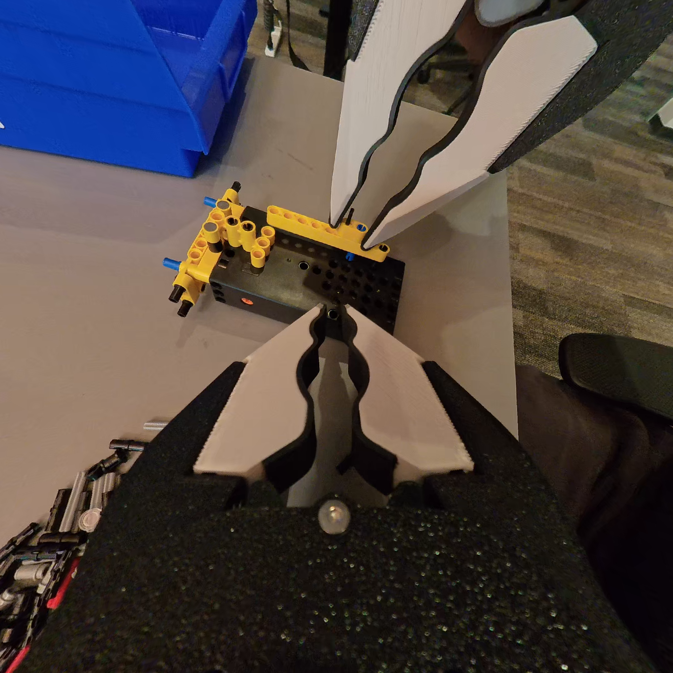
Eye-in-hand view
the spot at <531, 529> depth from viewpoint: 5 centimetres
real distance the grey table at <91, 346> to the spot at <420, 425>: 18 centimetres
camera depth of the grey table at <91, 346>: 16 centimetres
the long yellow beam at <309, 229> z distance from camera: 16 centimetres
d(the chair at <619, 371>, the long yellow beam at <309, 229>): 38 centimetres
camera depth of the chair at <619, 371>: 31 centimetres
